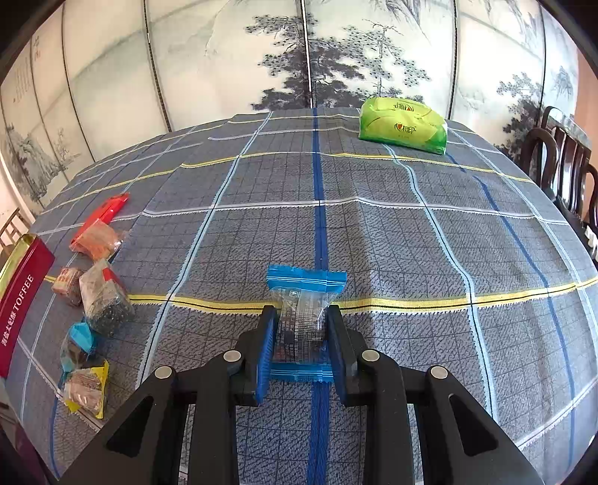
In this image, the surface at [404, 300] is behind the surface at [332, 447] by roughly 5.1 centimeters.
From where the picture was taken, the surface at [482, 300] is about 12.3 centimeters away.
Seen from the camera, the surface at [361, 432] lies at a depth of 8.4 centimeters.
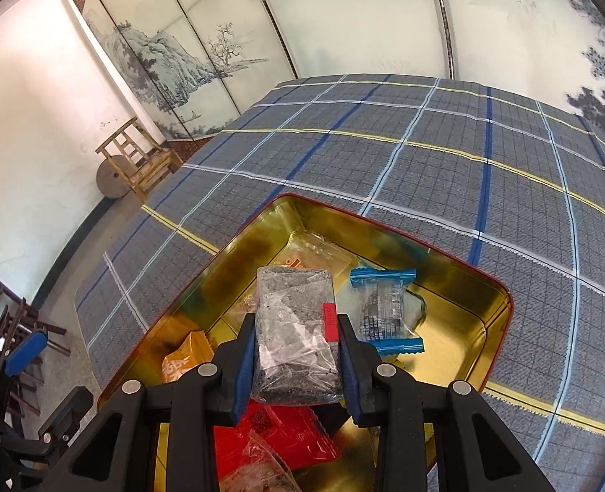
From where the picture was taken, the surface at [371, 282] is about 14.2 centimeters away.
Seen from the camera, the surface at [105, 255] lies at a depth of 34.4 centimeters.
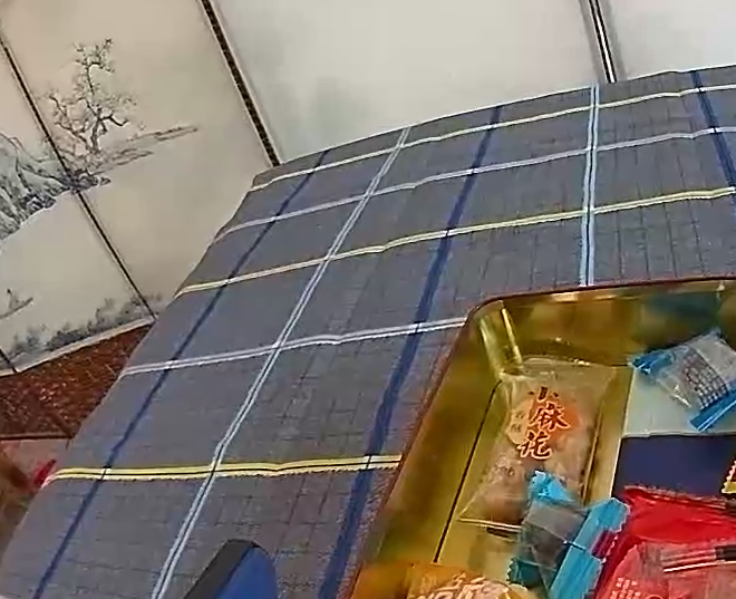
From where the picture was taken, the surface at [339, 592] is about 27.7 centimeters away.
Seen from the camera, the surface at [2, 521] lies at a depth of 170.2 centimeters.
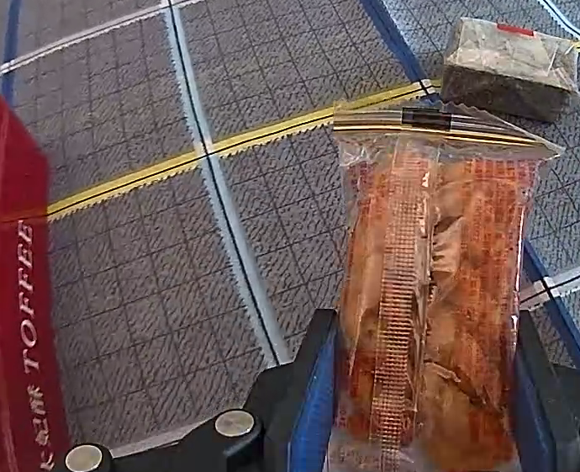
From where the picture was taken, the surface at [256, 336] is about 19.0 centimeters away.
Seen from the camera, the surface at [106, 69] lies at a depth of 25.4 centimeters.
